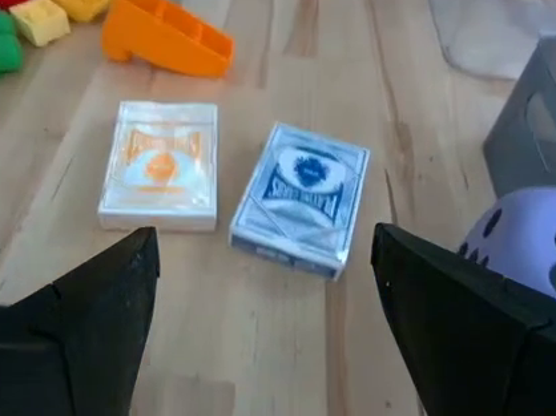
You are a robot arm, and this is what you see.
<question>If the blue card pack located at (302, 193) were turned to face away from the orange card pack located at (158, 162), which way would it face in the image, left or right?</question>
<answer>right</answer>
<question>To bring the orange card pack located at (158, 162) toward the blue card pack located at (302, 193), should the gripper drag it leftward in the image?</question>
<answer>no</answer>
